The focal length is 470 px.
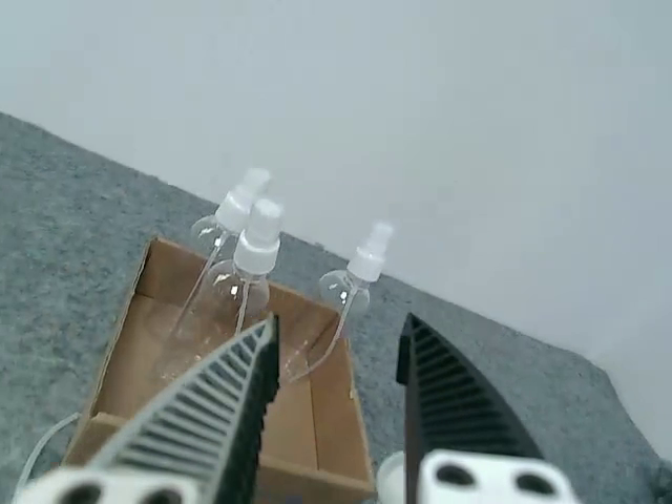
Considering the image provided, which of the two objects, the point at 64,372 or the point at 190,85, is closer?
the point at 64,372

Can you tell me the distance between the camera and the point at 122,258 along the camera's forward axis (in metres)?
0.437

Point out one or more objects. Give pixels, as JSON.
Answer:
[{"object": "cardboard box", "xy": [116, 345]}]

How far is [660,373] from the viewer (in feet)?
2.430

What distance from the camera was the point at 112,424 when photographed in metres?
0.258

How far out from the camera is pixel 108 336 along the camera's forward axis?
0.365 metres

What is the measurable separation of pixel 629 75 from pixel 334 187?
374mm

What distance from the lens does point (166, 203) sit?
53.8 cm

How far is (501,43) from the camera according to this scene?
1.737 ft

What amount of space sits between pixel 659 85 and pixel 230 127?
1.694 feet

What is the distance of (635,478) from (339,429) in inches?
19.45

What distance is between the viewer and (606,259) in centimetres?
72.6

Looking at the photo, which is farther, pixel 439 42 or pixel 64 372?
pixel 439 42

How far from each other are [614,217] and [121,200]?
0.652m

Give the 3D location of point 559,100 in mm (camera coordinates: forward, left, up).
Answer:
(575, -273, 189)

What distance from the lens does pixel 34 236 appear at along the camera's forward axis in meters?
0.402

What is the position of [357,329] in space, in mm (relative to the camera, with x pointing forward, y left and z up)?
(546, -28, -83)

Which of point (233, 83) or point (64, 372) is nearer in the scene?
point (64, 372)
